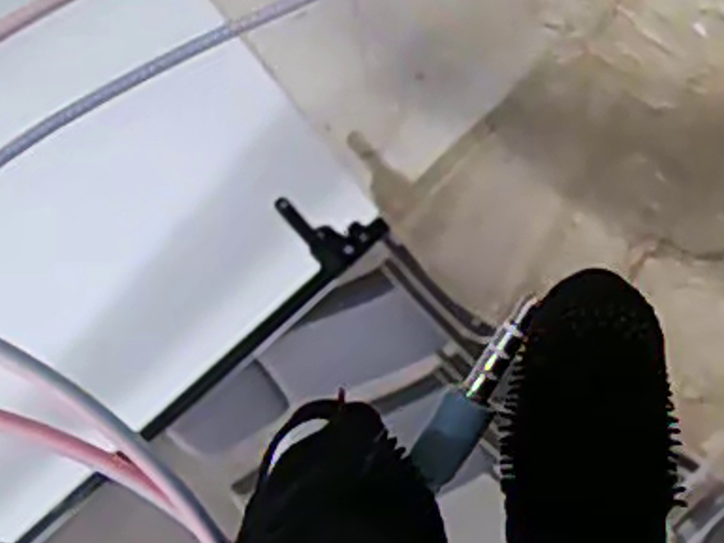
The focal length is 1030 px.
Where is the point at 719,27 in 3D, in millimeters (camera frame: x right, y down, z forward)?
(93, -64, 263)

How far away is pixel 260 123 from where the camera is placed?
164.7 centimetres

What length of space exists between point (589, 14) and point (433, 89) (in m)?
0.20

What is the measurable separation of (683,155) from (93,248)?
1392 mm

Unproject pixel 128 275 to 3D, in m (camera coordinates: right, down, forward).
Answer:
(-0.339, 0.012, 1.667)

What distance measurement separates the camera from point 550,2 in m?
0.34

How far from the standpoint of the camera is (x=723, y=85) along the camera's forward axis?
28.4 centimetres

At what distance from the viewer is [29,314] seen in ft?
5.38

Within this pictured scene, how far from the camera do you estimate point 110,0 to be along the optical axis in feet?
5.08

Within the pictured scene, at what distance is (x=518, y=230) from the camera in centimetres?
57.8

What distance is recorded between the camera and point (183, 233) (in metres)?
1.67

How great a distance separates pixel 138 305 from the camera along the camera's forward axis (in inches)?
66.28

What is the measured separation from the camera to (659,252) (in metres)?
0.42

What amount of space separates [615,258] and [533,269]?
0.15 m

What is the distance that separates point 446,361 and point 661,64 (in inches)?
26.62

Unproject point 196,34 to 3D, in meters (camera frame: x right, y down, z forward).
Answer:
(-0.219, -0.328, 1.572)
